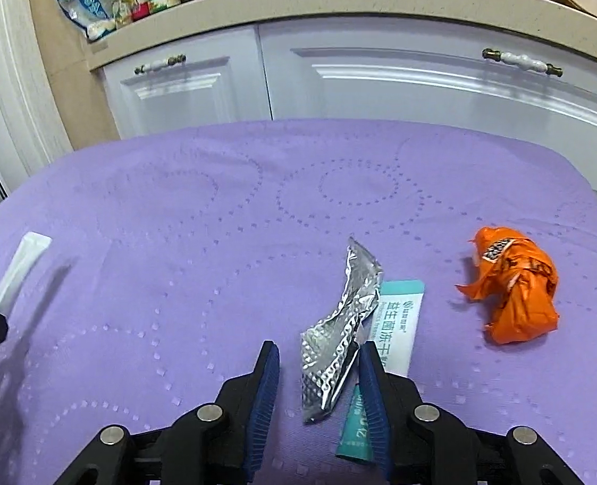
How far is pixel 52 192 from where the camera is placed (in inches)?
13.13

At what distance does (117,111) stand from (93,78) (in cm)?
10.9

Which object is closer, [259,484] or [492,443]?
[492,443]

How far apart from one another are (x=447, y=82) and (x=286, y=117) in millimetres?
271

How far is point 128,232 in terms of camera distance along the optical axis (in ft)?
0.750

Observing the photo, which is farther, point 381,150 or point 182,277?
point 381,150

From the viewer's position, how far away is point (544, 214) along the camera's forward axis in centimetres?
18.6

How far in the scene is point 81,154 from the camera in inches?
16.20

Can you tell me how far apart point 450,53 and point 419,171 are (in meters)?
0.272

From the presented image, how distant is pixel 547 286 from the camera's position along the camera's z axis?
0.105 m

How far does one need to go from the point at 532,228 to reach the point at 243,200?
204 millimetres

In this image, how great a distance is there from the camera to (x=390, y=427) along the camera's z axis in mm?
71

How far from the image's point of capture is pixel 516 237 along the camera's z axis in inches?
4.76

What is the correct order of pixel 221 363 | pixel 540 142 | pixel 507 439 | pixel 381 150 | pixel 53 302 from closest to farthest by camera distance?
1. pixel 507 439
2. pixel 221 363
3. pixel 53 302
4. pixel 381 150
5. pixel 540 142

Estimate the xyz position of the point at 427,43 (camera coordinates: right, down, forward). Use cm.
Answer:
(17.1, -28.1, 37.0)

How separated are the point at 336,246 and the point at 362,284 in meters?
0.041

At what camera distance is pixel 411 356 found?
123mm

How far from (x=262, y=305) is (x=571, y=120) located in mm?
512

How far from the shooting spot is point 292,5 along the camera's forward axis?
38.4 cm

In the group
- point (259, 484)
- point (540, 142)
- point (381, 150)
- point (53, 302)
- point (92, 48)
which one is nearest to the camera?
point (259, 484)

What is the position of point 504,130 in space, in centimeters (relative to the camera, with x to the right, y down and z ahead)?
(30.6, -17.7, 40.5)

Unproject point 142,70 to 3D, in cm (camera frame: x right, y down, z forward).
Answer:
(-30.0, -33.2, 51.5)

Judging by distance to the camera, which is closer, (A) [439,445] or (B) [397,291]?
(A) [439,445]
